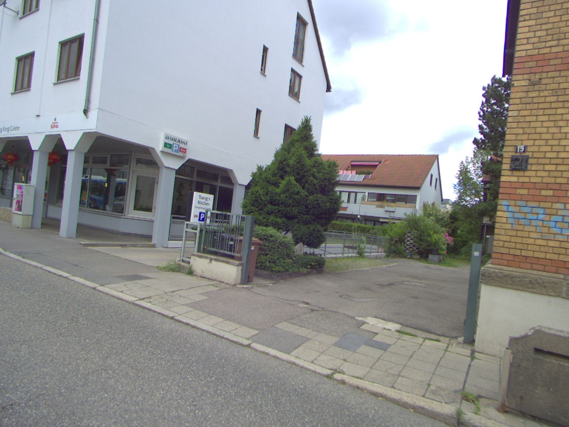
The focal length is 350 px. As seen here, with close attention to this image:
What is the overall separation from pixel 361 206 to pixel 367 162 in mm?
8137

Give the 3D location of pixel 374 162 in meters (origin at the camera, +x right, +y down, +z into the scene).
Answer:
(10.68, -5.80, 41.63)

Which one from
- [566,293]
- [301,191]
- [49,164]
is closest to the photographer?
[566,293]

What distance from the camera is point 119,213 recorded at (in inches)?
584

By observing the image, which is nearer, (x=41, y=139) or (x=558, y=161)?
(x=558, y=161)

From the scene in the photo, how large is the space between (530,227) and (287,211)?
19.9 ft

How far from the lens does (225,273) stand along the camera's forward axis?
7108 mm

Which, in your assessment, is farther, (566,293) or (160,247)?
(160,247)

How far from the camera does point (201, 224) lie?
849 cm

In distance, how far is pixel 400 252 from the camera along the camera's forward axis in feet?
68.3

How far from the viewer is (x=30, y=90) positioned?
12.7 m

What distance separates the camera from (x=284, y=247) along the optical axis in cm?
836

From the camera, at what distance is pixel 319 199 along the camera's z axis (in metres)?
9.43

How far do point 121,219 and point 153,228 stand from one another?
122cm

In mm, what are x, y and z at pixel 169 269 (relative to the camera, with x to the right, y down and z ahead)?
(-2605, 1230, 7999)

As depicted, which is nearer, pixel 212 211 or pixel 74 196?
pixel 212 211

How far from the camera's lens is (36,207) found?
39.9 ft

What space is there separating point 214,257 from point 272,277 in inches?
57.5

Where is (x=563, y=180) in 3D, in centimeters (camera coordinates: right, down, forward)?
(349, -40, 432)

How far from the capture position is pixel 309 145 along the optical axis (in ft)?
34.4

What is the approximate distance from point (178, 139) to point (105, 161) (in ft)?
23.4

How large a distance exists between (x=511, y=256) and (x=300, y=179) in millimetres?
6200

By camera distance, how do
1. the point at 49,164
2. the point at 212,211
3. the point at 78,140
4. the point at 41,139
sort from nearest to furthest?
1. the point at 212,211
2. the point at 78,140
3. the point at 41,139
4. the point at 49,164
